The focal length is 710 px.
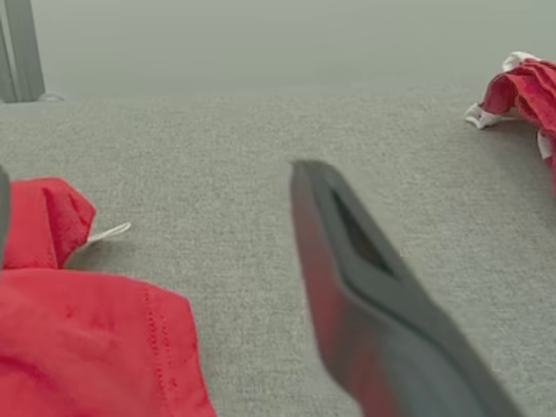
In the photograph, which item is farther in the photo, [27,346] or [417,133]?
[417,133]

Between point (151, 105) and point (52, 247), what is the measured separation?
0.709 feet

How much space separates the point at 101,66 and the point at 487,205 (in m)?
0.527

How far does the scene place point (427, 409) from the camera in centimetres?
7.7

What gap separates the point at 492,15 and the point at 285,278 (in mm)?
582

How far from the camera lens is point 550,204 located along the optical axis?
0.383 m

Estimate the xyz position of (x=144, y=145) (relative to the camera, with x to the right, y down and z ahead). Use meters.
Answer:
(-0.081, -0.038, 0.427)

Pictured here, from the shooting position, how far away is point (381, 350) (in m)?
0.083

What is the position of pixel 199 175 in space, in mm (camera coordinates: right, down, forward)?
(-43, -18, 395)

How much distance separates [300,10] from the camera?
0.775m

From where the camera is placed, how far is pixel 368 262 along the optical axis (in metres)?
0.097

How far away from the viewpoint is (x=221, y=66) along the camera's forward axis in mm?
801

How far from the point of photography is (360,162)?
0.411 meters

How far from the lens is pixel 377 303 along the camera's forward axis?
3.43 inches

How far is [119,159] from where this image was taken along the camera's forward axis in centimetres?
40.8

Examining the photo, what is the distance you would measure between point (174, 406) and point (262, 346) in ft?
0.169

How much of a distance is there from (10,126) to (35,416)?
0.284m

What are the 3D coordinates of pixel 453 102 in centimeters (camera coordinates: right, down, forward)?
(10.9, -6.9, 48.1)

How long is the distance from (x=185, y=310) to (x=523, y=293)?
144mm
